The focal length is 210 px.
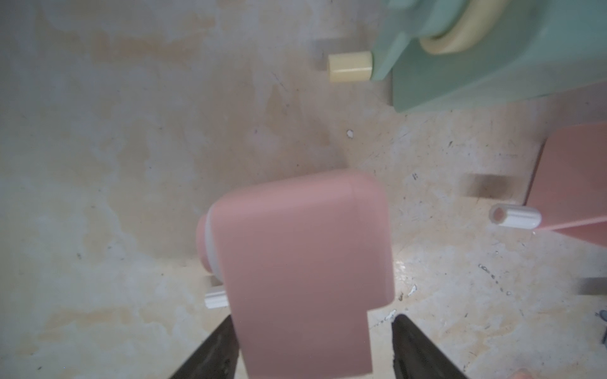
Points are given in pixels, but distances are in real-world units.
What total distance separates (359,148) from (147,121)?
0.111 metres

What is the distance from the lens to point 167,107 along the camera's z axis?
0.106 m

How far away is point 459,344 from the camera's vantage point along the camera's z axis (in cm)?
15.1

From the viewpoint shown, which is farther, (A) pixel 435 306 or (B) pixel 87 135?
(A) pixel 435 306

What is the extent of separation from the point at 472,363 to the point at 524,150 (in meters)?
0.144

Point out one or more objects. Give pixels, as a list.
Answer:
- green sharpener [493,65]
- pink sharpener [302,262]

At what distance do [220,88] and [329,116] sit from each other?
5.7cm

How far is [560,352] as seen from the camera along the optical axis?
0.527 feet

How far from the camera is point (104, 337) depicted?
0.130 metres

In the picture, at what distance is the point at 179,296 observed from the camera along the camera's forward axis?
12.8 cm

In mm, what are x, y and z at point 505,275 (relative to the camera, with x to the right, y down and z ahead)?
(130, 46, 142)

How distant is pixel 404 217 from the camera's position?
128 mm

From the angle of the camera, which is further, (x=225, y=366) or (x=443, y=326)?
(x=443, y=326)

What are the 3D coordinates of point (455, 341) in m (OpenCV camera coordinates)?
(0.102, 0.093, 0.150)

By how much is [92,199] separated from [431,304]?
209 millimetres

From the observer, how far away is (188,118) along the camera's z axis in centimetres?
10.8

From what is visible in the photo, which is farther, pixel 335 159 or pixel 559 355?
pixel 559 355

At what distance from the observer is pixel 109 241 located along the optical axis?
0.387 feet
